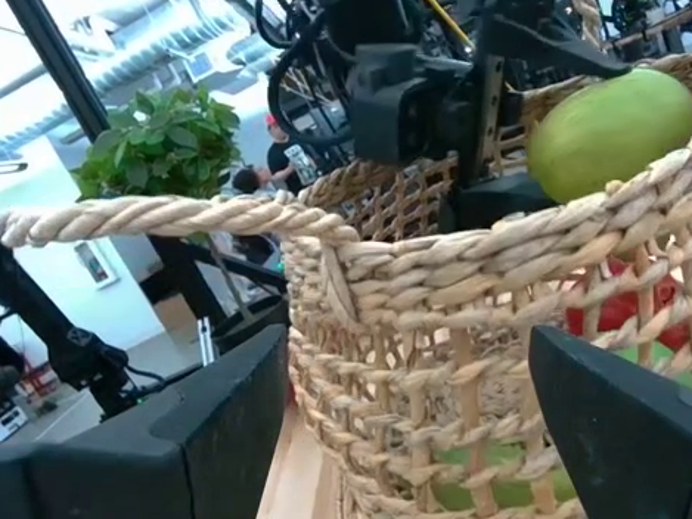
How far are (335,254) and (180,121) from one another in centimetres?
50.7

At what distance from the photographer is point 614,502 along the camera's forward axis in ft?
0.244

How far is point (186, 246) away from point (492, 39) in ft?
2.039

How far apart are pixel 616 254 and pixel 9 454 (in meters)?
0.131

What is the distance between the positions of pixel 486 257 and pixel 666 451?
7.9 cm

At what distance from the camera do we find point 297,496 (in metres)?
0.432

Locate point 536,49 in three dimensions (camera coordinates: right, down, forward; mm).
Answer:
(100, -111, 247)

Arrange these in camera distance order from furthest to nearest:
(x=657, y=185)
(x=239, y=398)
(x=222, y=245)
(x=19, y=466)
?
(x=222, y=245) > (x=657, y=185) > (x=239, y=398) > (x=19, y=466)

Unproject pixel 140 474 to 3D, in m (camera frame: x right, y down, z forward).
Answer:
(-0.021, 0.022, 0.051)

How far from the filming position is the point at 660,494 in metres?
0.064

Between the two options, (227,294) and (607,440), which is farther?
(227,294)

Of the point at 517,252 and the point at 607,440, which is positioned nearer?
the point at 607,440

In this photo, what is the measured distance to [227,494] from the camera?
73mm

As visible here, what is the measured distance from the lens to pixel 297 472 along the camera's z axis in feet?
1.531

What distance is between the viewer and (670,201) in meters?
0.124

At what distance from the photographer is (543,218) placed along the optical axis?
0.131 metres

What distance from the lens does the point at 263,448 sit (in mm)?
88
